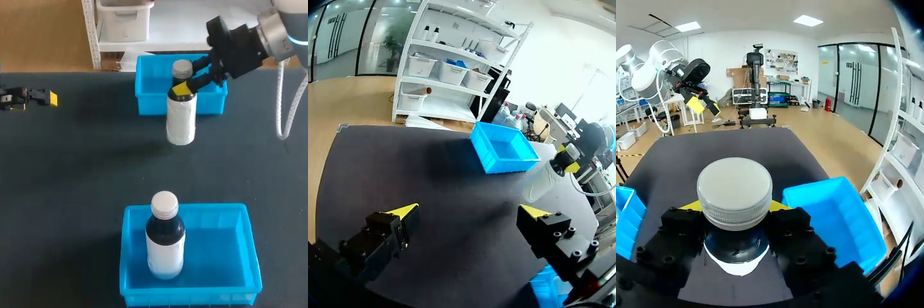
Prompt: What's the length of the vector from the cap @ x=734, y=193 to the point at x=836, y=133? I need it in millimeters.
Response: 2942 mm

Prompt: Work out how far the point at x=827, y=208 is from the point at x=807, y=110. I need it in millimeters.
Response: 3736 mm

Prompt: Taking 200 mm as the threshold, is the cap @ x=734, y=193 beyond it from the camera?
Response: no

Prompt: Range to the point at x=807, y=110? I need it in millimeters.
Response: 3651 mm

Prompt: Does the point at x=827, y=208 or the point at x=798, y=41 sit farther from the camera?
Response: the point at x=798, y=41

